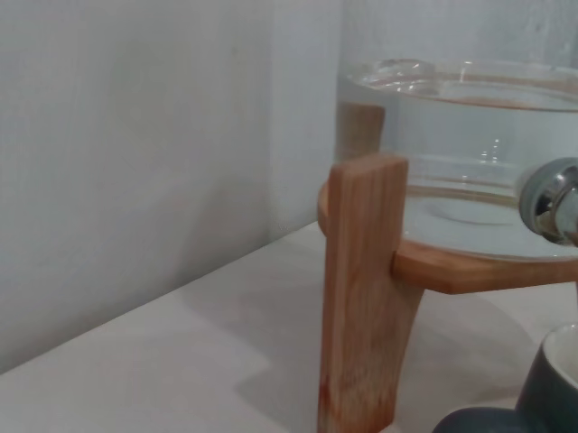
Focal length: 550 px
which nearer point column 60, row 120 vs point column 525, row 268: point column 525, row 268
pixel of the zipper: not visible
